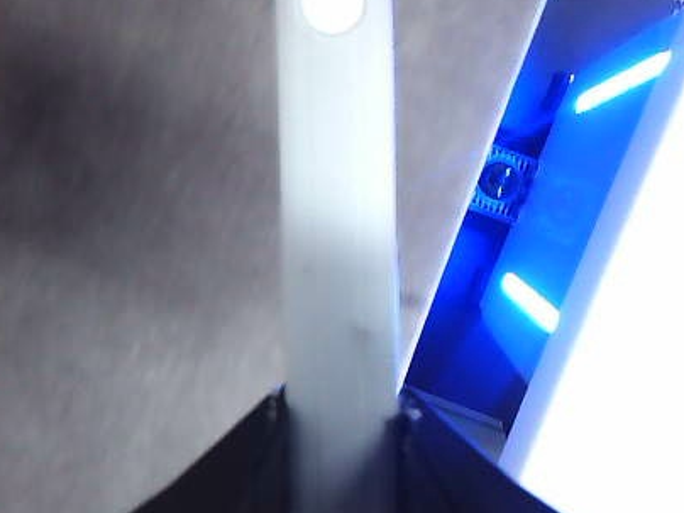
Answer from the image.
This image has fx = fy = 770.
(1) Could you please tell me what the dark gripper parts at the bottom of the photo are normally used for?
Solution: They are normally used for grasping and holding objects.
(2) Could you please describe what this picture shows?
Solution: A blurry pale bar runs up the middle of the view between dark gripper parts, with a greyish surface behind it and a blue-lit recess with two bright glowing strips on the right.
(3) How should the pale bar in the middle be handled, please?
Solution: Hold it gently but firmly from both sides, and move it slowly so it doesn't knock against anything nearby.
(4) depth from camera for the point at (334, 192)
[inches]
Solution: Approximately 4.4 inches.
